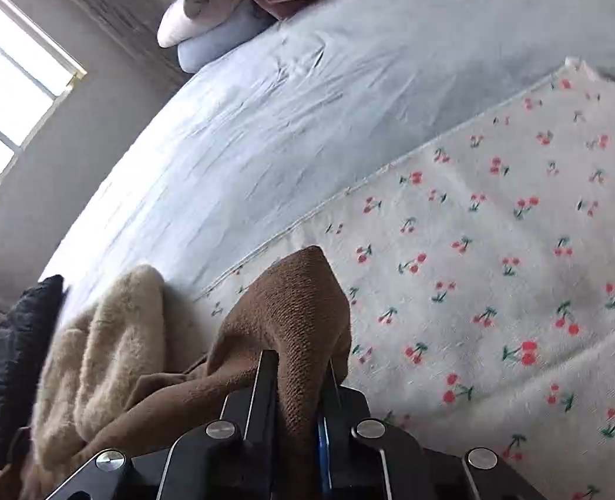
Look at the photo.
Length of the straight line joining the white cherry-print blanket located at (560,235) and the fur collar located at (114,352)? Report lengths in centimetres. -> Best guess: 32.1 cm.
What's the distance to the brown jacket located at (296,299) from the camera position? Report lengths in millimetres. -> That's 119 mm.
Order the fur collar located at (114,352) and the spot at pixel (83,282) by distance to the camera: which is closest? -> The fur collar located at (114,352), I think.
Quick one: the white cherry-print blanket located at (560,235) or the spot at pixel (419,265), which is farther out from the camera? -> The farther one is the spot at pixel (419,265).
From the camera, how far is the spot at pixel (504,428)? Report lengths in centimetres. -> Looks like 12.5 cm.
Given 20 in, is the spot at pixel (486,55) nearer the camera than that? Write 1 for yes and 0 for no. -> 1
